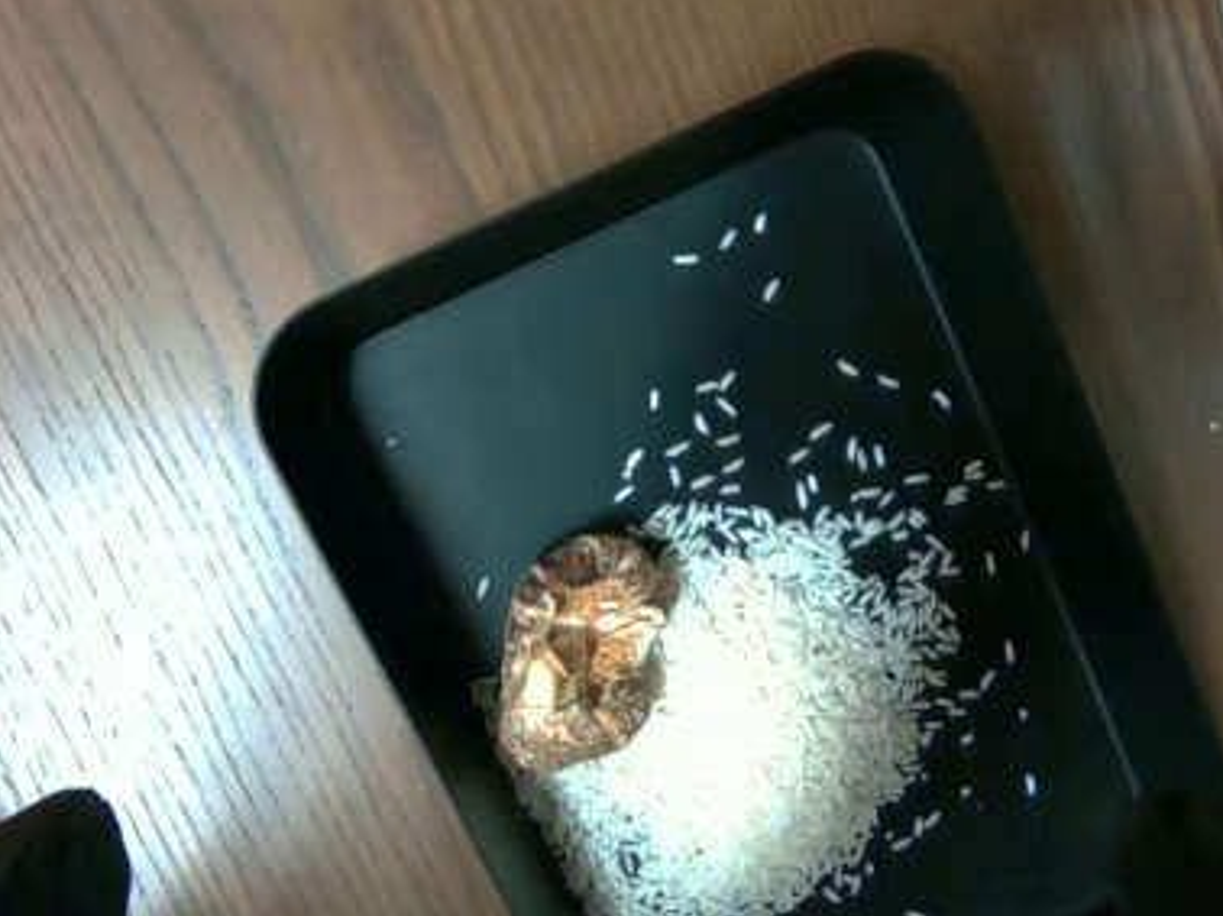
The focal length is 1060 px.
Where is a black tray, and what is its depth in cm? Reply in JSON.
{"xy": [461, 380], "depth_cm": 28.5}
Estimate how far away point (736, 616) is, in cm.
29.9
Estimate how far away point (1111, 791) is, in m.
0.320
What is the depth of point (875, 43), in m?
0.291
